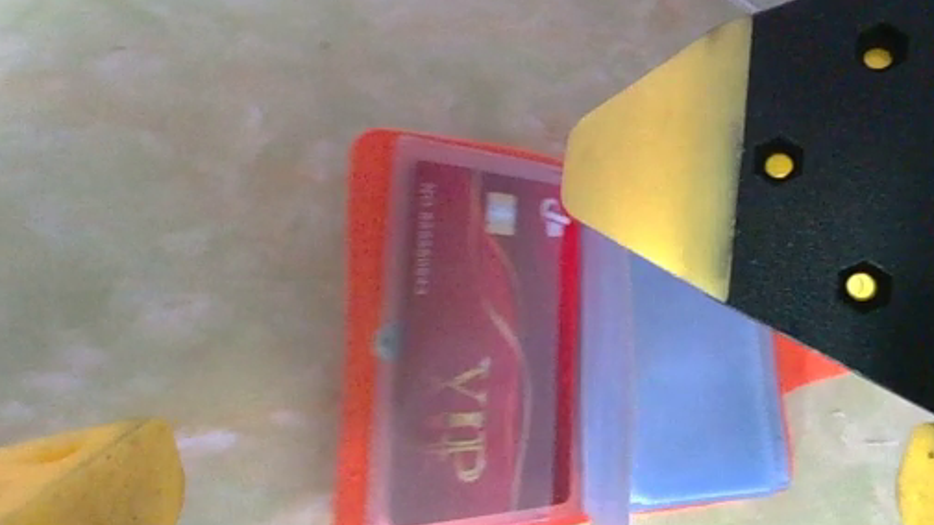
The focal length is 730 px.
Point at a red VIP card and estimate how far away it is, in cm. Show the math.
Pixel: (474, 390)
Opposite edges: (469, 517), (481, 171)
Span in pixels = √((481 - 469)² + (517 - 171)²) = 346 px
True span ≈ 8.4 cm
Depth = focal length · true span / span in pixels = 730 · 8.4 / 346 = 17.7 cm
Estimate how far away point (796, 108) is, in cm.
8.9
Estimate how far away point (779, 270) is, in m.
0.088
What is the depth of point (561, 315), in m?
0.194
